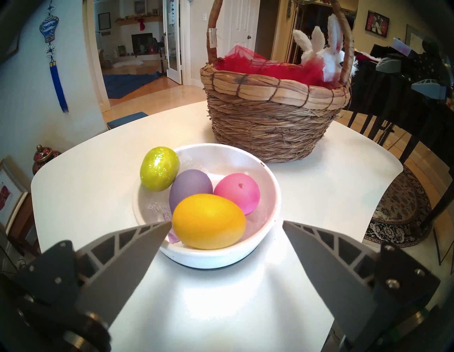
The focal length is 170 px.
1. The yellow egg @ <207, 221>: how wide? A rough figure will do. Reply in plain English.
Side to side, the width of the yellow egg @ <207, 221> is about 2 inches.
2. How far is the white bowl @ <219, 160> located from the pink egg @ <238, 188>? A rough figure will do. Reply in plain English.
Between the white bowl @ <219, 160> and the pink egg @ <238, 188>, the distance is 3 inches.
